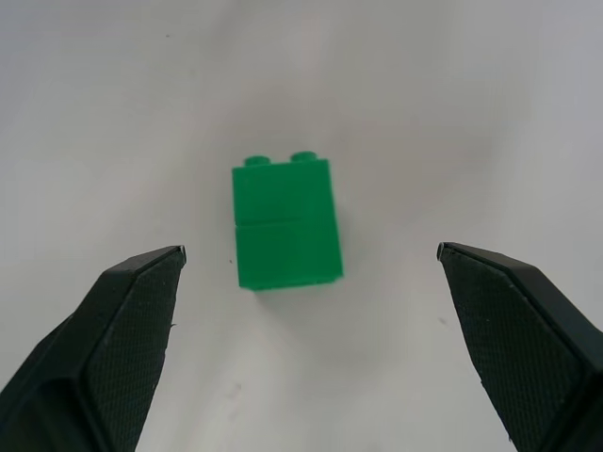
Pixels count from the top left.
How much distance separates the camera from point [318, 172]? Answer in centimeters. About 12.6 centimeters.
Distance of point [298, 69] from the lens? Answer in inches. About 6.7 inches.
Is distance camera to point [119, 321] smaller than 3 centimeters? No.
